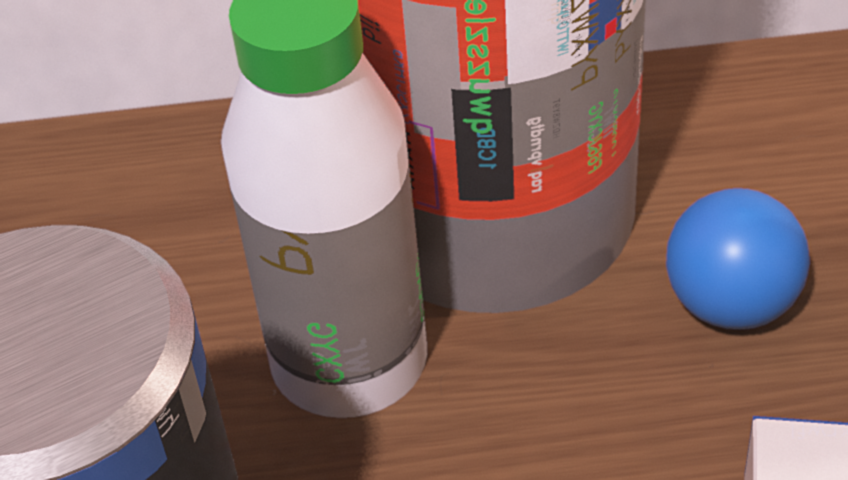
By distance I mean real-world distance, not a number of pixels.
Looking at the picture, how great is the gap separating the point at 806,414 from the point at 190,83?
0.297 meters

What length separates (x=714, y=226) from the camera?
428mm

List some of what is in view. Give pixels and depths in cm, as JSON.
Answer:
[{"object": "ball", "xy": [737, 258], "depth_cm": 42.3}]

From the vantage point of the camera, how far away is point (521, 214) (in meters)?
0.431

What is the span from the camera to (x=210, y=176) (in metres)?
0.508

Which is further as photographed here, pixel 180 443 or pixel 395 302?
pixel 395 302

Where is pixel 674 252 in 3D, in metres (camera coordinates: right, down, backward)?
(0.070, 0.003, -0.436)

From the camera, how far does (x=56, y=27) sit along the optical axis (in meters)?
0.595

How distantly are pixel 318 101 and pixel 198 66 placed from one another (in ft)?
0.859

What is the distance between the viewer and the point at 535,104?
15.85 inches

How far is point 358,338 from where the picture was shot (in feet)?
1.360

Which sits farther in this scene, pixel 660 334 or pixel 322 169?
pixel 660 334

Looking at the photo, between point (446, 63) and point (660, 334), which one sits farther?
point (660, 334)

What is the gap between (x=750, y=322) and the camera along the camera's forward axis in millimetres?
434

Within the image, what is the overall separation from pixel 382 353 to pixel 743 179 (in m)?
0.140

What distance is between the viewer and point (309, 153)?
369mm

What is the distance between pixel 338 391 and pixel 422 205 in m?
0.056

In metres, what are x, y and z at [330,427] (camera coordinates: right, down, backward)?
(-0.026, 0.052, -0.437)
